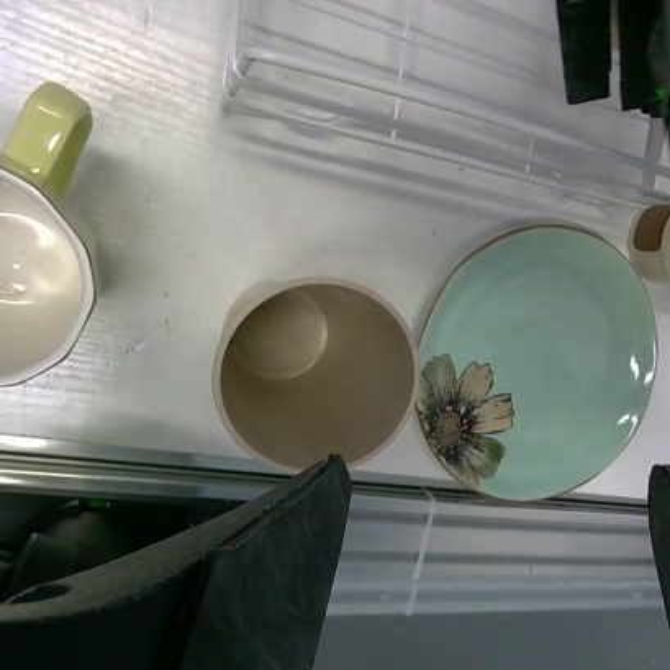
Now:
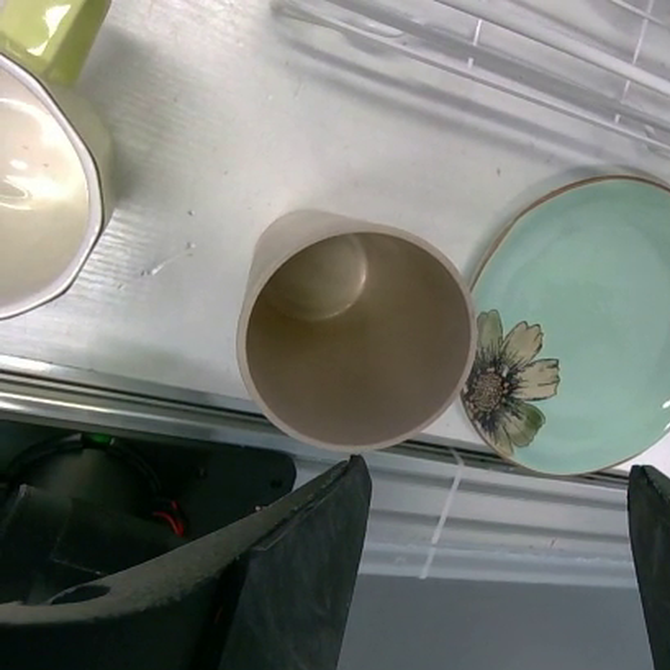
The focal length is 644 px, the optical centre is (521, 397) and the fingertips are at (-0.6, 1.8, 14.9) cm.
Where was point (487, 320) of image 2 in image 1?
[440, 363]
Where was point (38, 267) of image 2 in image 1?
[34, 346]
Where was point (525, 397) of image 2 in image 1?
[484, 431]
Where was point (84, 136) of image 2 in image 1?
[78, 231]
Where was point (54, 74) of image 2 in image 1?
[49, 187]
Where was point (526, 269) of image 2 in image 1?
[470, 314]
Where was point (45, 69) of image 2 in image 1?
[42, 182]
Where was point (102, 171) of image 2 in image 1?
[93, 260]
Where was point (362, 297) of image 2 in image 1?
[324, 354]
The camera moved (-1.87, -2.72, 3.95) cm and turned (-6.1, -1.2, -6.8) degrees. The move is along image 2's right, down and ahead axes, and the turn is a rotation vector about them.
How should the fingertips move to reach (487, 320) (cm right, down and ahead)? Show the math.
In image 1: (440, 363)
Lens distortion: small
Without the rotation = (440, 363) rotated by (6.1, 1.2, 6.8) degrees = (461, 285)
Shift in y = 285 − 320 = -35 px
Pixels from centre = 285 − 397 = -112 px
Depth = (focal length × move down − pixels from centre × move ahead) ÷ shift = (644 × (-2.72) − (-112) × 3.95) ÷ (-35) = (-1751.68 − (-442.4)) ÷ (-35) = -1309.28 ÷ (-35) = 37.4 cm
Right of the camera = (x − centre x) × depth ÷ focal length = (487 − 521) × 37.4 ÷ 644 = -2.0 cm
Down from the camera = (y − centre y) × depth ÷ focal length = (320 − 397) × 37.4 ÷ 644 = -4.5 cm
From the fingertips = (right, down, depth) − fingertips = (-2.0, -4.5, 37.4) − (-0.6, 1.8, 14.9) = (-1.4, -6.3, 22.5) cm
Between the fingers? no
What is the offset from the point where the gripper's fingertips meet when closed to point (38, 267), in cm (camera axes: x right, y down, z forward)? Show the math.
In image 1: (34, 346)
Lens distortion: small
Without the rotation = (34, 346) rotated by (6.1, 1.2, 6.8) degrees = (59, 220)
Shift in y = 220 − 267 = -47 px
Pixels from centre = 220 − 397 = -177 px
Depth = (focal length × move down − pixels from centre × move ahead) ÷ shift = (644 × (-2.72) − (-177) × 3.95) ÷ (-47) = (-1751.68 − (-699.15)) ÷ (-47) = -1052.53 ÷ (-47) = 22.4 cm
Right of the camera ≈ -17.1 cm
Down from the camera ≈ -4.6 cm
From the fingertips = (right, down, depth) − fingertips = (-17.1, -4.6, 22.4) − (-0.6, 1.8, 14.9) = (-16.5, -6.4, 7.5) cm
Between the fingers? no
